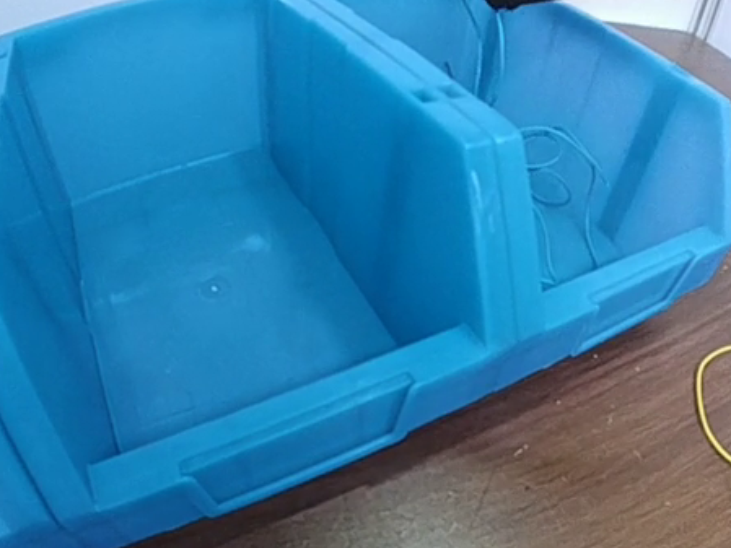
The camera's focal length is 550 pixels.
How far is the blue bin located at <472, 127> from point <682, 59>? Approx. 0.605 m
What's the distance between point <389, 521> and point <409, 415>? Approx. 0.044 m
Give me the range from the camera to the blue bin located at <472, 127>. Approx. 0.161 m
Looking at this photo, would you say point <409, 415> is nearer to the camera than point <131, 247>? Yes
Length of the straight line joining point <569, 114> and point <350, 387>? Approx. 0.226 m
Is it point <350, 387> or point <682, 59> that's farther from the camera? Point <682, 59>
